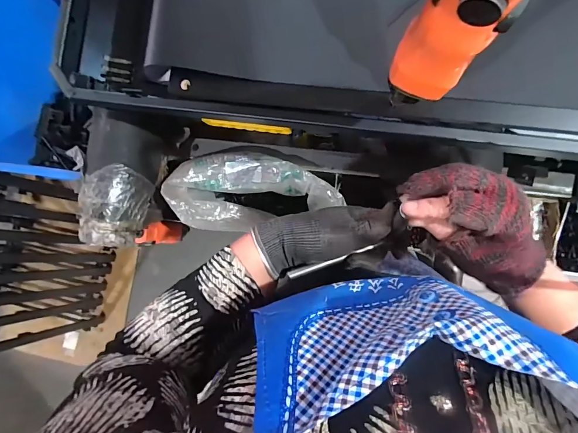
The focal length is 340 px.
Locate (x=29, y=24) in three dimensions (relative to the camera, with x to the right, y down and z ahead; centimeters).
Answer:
(-68.1, -50.6, 92.0)

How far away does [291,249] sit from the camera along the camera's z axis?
35.0cm

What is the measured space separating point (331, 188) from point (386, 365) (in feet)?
1.351

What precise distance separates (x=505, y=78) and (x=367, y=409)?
0.363 meters

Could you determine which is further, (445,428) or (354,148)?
(354,148)

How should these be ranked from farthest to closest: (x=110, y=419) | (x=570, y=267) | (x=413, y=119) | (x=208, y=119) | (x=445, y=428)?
(x=570, y=267) > (x=208, y=119) > (x=413, y=119) > (x=110, y=419) > (x=445, y=428)

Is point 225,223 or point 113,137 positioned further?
point 225,223

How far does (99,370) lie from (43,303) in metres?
1.651

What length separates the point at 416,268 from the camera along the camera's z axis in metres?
0.392

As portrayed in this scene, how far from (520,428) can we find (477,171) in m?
0.177

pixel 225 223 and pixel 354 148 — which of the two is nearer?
pixel 225 223

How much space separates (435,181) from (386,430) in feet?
0.608

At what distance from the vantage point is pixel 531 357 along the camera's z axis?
0.179 m

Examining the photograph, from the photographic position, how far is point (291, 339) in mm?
235

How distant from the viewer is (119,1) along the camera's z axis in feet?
1.742

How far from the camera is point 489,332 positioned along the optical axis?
0.189 m

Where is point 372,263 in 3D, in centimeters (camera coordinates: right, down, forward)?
(8.5, 4.7, 34.7)

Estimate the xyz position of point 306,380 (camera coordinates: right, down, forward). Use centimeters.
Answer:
(1.1, 9.7, 20.3)

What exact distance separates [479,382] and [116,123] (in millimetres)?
556

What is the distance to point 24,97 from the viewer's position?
932 millimetres

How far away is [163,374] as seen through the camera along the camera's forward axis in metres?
0.290

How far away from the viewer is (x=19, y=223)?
177.5 centimetres

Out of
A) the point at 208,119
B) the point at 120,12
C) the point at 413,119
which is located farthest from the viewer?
the point at 120,12
